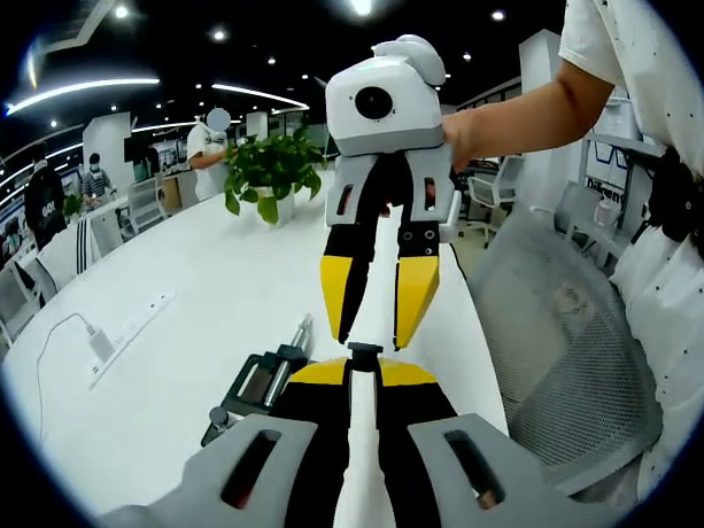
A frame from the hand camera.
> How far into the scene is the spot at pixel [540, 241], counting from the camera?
29.5 cm
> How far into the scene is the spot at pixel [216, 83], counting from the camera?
370.0 cm
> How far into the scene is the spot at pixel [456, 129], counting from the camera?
17.3 cm
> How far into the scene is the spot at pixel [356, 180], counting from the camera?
15.9 cm
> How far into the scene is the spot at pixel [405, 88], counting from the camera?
11.0 cm
